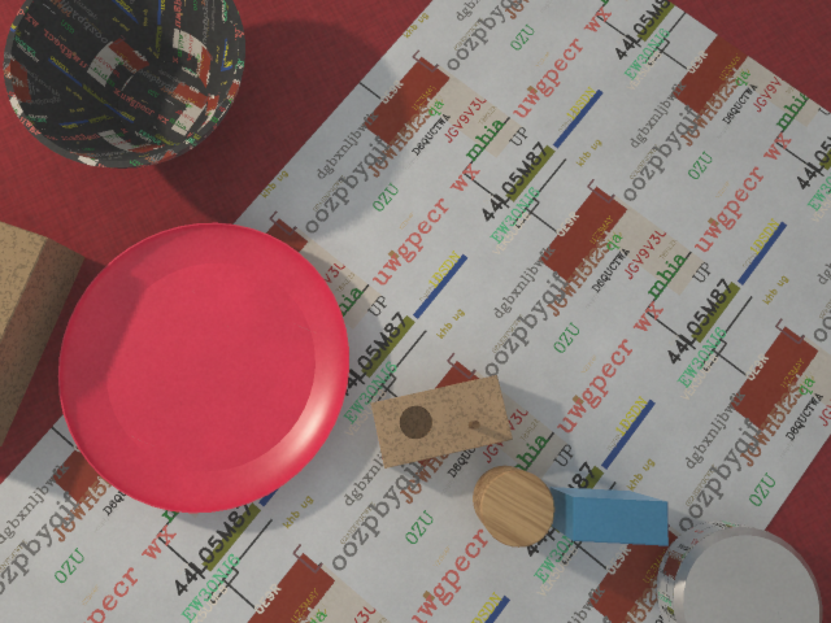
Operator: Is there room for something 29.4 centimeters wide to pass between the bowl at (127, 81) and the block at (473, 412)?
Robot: no
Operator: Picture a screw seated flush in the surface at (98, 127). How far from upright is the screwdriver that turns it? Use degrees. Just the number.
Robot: 54
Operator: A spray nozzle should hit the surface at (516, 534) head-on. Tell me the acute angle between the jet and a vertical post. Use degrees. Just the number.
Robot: 0
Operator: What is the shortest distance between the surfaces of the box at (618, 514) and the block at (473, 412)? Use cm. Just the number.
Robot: 4.0
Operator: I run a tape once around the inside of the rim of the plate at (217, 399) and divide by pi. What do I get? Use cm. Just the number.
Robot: 18.0
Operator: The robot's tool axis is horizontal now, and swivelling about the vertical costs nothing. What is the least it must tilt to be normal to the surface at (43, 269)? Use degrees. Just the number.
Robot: 0
